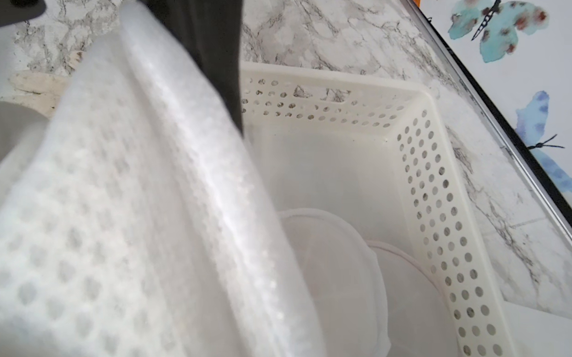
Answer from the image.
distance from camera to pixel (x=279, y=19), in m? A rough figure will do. 0.52
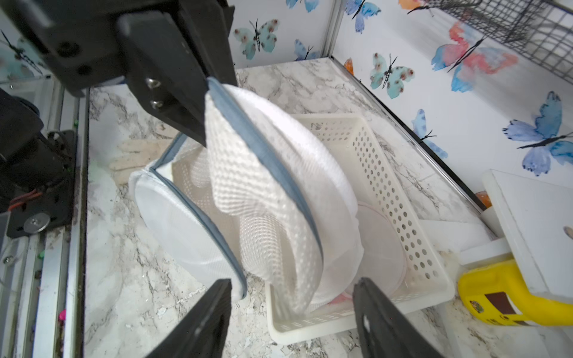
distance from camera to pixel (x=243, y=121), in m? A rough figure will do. 0.08
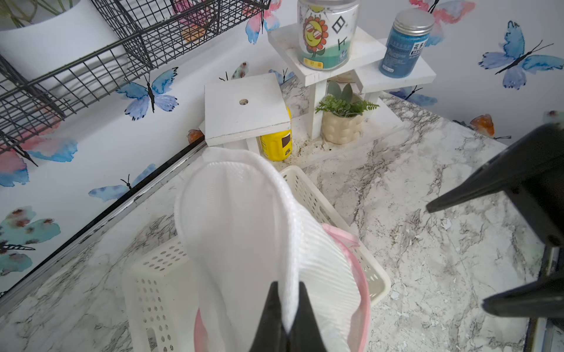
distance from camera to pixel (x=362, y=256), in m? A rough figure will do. 0.31
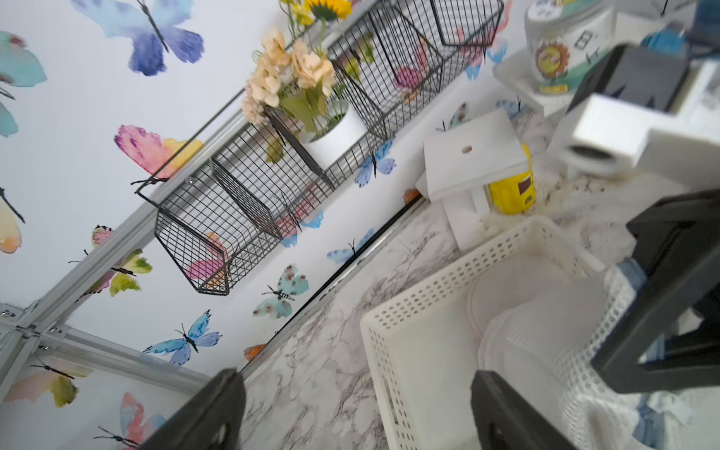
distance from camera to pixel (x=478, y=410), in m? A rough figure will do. 0.09
